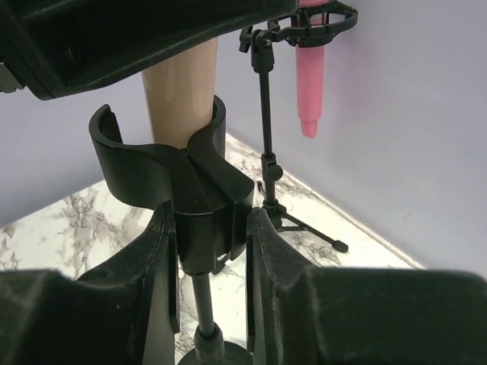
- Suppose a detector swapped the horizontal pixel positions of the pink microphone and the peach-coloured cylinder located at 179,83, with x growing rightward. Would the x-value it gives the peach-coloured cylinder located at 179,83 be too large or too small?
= too large
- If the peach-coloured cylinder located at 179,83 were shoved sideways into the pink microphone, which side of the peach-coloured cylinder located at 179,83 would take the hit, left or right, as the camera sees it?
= right
